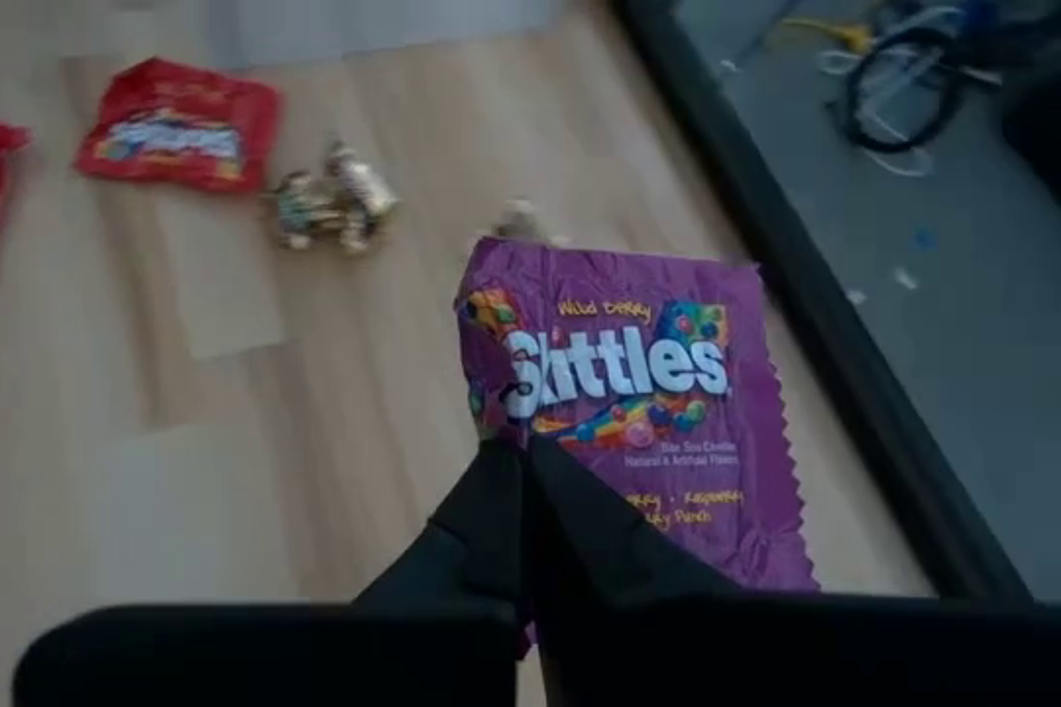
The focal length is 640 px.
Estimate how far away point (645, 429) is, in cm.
11.4
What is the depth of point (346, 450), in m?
0.268
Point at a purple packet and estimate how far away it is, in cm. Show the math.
Position in the image: (633, 415)
Endpoints: (468, 394), (782, 428)
Span in pixels = sqrt((782 - 468)^2 + (428 - 394)^2) = 316 px
Physical span: about 6.0 cm
Distance from the camera = focal length * physical span / span in pixels = 640 * 6.0 / 316 = 12.2 cm
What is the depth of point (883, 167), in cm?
170.5
